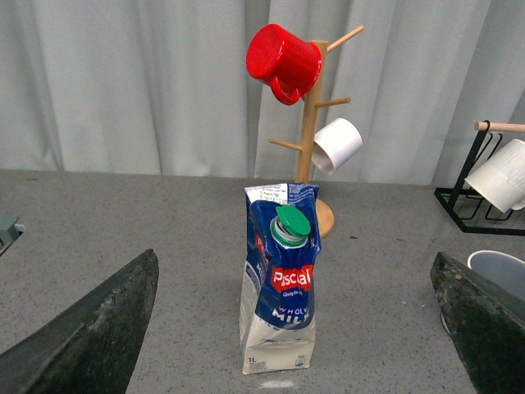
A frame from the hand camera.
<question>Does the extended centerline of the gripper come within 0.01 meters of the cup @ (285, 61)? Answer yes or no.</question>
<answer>No.</answer>
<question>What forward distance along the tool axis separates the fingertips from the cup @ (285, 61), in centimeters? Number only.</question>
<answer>33.3</answer>
